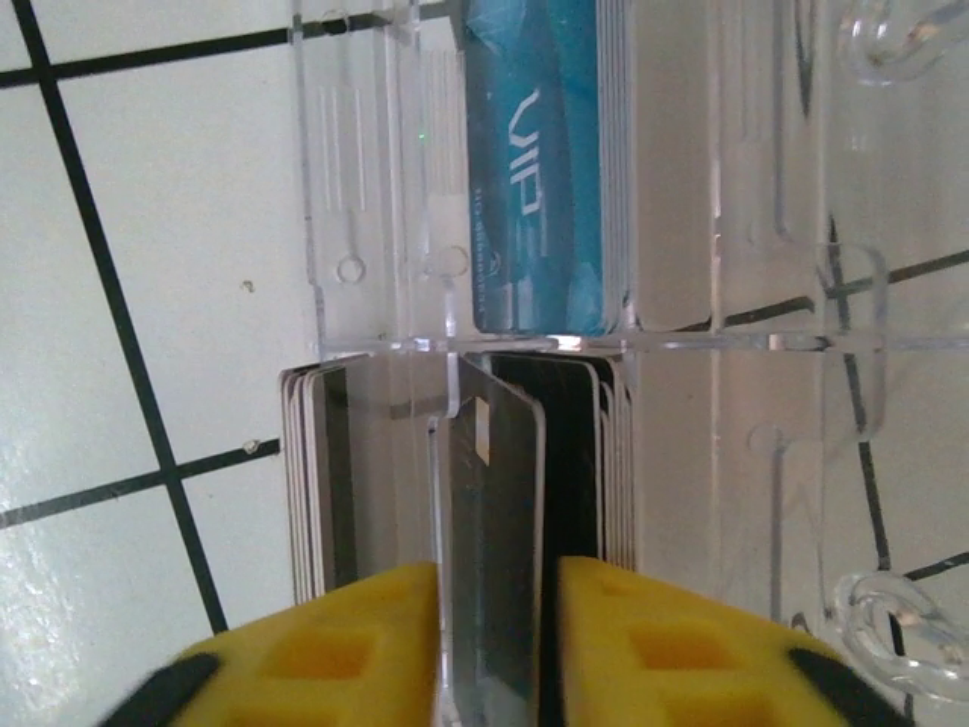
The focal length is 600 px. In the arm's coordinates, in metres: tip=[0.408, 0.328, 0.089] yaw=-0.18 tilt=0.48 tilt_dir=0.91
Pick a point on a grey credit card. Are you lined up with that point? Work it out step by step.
Grey credit card: at (500, 485)
Going straight down, the gripper lands at: (497, 590)
Error right in the image ≈ 0.000 m
Error up in the image ≈ 0.017 m
Image right, in the arm's axes = (cos(yaw), sin(yaw)) = (cos(-0.18), sin(-0.18)) = (0.984, -0.179)
Image up, in the arm's axes = (-sin(yaw), cos(yaw)) = (0.179, 0.984)
Move = error right * image right + error up * image up = 0.000 * (0.984, -0.179) + 0.017 * (0.179, 0.984) = (0.003, 0.017) m
Target = tip + move = (0.408, 0.328) + (0.003, 0.017) = (0.411, 0.345) m
Distance to move = sqrt(0.003^2 + 0.017^2) = 0.017 m
Lined up (within 0.02 m)? 0.017 < 0.02, so yes
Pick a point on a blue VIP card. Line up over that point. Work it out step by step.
Blue VIP card: at (530, 167)
Going straight down, the gripper lands at: (497, 590)
Error right in the image ≈ 0.009 m
Error up in the image ≈ 0.069 m
Image right, in the arm's axes = (cos(yaw), sin(yaw)) = (cos(-0.18), sin(-0.18)) = (0.984, -0.179)
Image up, in the arm's axes = (-sin(yaw), cos(yaw)) = (0.179, 0.984)
Move = error right * image right + error up * image up = 0.009 * (0.984, -0.179) + 0.069 * (0.179, 0.984) = (0.021, 0.066) m
Target = tip + move = (0.408, 0.328) + (0.021, 0.066) = (0.429, 0.394) m
Distance to move = sqrt(0.021^2 + 0.066^2) = 0.069 m
Lined up before moving (within 0.02 m)? 0.069 >= 0.02, so no
